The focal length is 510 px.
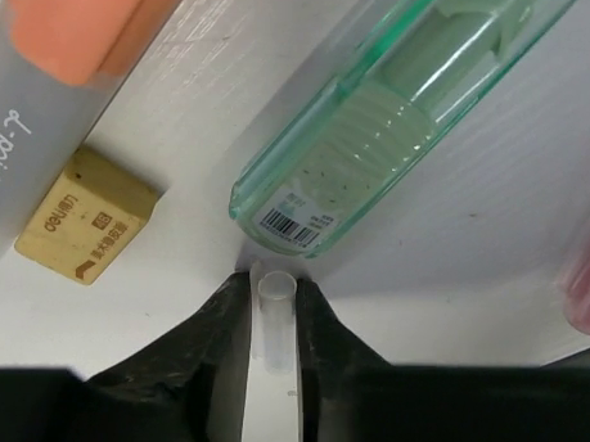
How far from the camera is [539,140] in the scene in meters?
0.111

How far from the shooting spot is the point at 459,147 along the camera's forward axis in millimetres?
114

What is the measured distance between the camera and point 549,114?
107 millimetres

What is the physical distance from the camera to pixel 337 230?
11.7cm

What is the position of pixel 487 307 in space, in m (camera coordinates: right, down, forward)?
(0.058, 0.026, 0.151)

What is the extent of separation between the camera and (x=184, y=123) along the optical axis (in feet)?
0.371

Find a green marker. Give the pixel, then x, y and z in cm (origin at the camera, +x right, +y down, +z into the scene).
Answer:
(415, 88), at (2.2, -2.4, 9.2)

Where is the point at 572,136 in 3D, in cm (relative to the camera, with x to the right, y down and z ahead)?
(6.1, -1.8, 11.1)

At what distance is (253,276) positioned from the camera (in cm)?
14.7

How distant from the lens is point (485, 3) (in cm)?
8.4

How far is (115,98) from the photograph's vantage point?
11.0 cm

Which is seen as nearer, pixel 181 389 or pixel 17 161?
pixel 181 389

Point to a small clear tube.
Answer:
[274,302]

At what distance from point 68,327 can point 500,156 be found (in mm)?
143

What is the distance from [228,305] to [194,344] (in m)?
0.025

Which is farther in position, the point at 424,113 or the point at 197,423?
the point at 424,113

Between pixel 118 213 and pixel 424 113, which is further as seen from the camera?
pixel 118 213

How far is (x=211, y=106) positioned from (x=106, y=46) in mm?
28

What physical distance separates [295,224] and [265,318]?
0.055 metres
